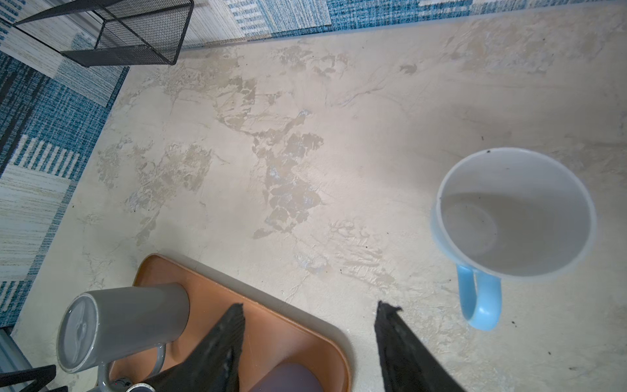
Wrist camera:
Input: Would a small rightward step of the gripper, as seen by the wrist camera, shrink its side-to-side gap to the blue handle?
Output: yes
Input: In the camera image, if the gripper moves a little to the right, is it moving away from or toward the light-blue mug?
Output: toward
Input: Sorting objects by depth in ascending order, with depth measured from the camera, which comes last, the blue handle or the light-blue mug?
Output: the light-blue mug
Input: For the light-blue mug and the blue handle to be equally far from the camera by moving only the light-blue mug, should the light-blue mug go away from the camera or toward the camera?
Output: toward the camera
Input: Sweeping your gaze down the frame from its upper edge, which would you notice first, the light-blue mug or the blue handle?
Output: the light-blue mug
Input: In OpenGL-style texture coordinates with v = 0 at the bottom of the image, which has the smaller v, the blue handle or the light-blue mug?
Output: the blue handle
